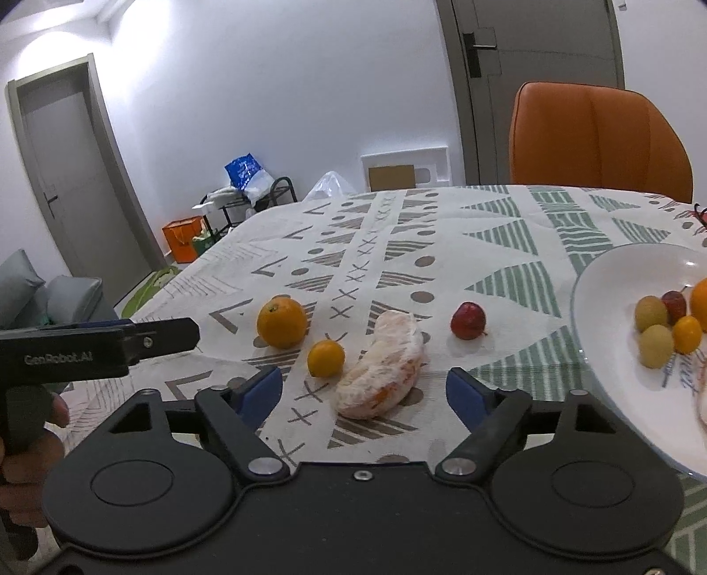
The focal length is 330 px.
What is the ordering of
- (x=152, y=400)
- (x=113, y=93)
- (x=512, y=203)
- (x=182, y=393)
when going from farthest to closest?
1. (x=113, y=93)
2. (x=512, y=203)
3. (x=182, y=393)
4. (x=152, y=400)

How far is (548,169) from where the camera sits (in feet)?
1.774

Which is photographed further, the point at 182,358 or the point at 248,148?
the point at 248,148

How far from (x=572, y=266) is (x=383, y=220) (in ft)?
0.761

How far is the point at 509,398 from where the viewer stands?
0.083 meters

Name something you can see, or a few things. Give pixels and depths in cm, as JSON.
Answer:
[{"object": "whole orange", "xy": [282, 322], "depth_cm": 23.5}, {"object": "white plate", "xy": [619, 274], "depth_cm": 18.7}, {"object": "small red fruit", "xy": [467, 321], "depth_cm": 20.8}, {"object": "small yellow-orange fruit", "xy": [326, 358], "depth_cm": 20.9}]

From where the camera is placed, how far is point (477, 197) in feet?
1.338

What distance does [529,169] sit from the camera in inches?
21.14

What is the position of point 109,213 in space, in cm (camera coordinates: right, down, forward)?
(-199.2, -61.1, 196.9)

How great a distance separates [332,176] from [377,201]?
125.8 centimetres

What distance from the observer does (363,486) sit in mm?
52

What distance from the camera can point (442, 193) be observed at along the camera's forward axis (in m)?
0.440

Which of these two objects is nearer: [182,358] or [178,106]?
[182,358]

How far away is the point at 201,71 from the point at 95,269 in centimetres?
159.8

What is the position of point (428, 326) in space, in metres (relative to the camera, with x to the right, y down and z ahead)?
(0.047, 0.025, 0.232)

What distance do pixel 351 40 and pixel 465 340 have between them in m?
1.665

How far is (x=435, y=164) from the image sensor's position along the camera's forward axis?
1.547 meters

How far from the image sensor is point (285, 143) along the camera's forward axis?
1.717 m
